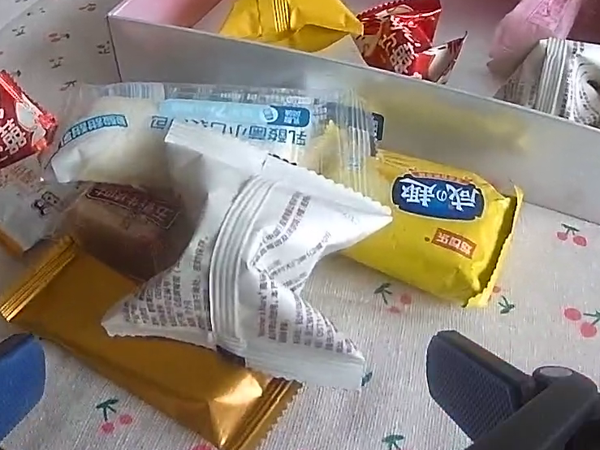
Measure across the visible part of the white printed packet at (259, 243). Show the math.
True span ~ 6.5 cm
Edge pixels: (232, 352), (281, 159)
Apparent span = sqrt((281 - 232)**2 + (352 - 159)**2) = 199 px
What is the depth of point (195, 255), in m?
0.159
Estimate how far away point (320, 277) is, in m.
0.218
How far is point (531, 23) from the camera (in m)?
0.291
